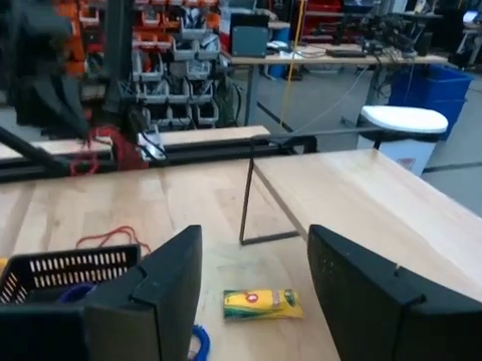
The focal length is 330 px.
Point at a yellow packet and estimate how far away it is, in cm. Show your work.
Position in the image: (248, 304)
Edges: (224, 305), (298, 303)
Size in pixels = √((298 − 224)² + (305 − 303)²) = 74 px
Physical size ≈ 9.2 cm
Depth = focal length × physical size / size in pixels = 330 × 9.2 / 74 = 41.0 cm
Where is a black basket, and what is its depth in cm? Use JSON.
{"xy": [38, 276], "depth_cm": 40.8}
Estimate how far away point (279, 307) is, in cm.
39.1
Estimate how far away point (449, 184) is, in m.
2.29
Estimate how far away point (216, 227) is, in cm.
54.3
